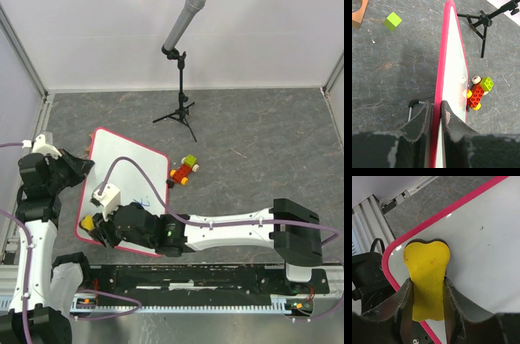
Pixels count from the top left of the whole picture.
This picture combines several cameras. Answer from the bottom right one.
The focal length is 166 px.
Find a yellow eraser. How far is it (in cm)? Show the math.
Pixel: (427, 257)
Edge pixels: (426, 241), (426, 319)
Apparent size = 319 − 241 = 78 px
Actual size ≈ 6.6 cm
Depth = focal length × actual size ÷ apparent size = 166 × 6.6 ÷ 78 = 14.0 cm
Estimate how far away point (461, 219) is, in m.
0.140
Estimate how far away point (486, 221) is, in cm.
13.8
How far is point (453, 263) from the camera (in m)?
0.149
